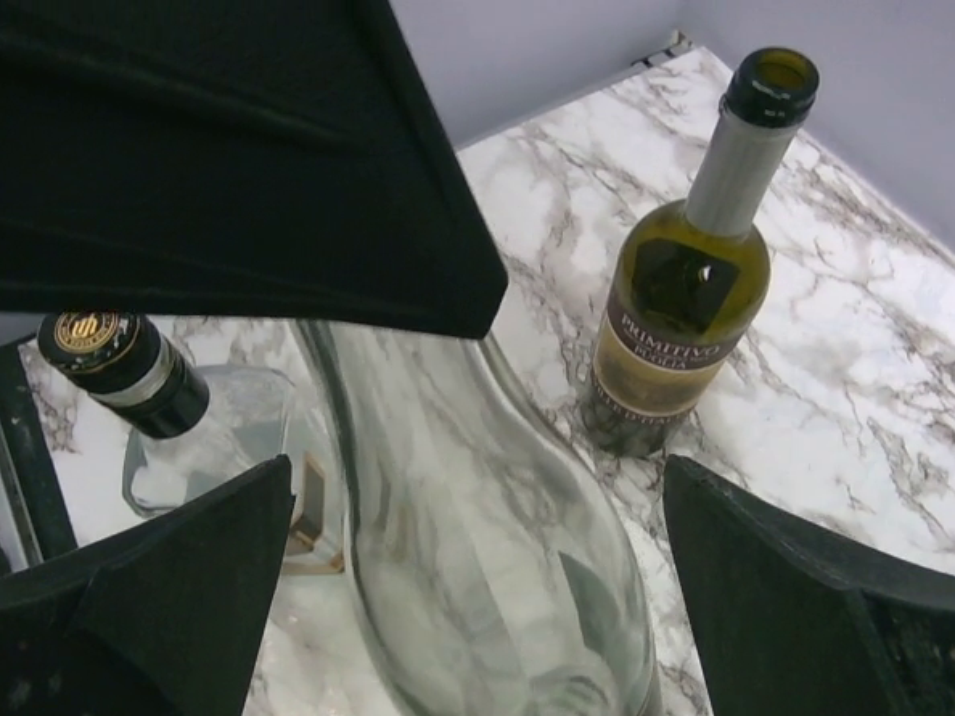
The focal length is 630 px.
Where should a robot be, right or left of the wine bottle at 693,266, to pull it away from the side edge of the picture it's nearest? left
If the picture were flipped upside down, would the wine bottle at 693,266 be below the black cap at 772,89? no
Would a gripper nudging the black cap at 772,89 straight to the image's vertical midline push it left or right? left
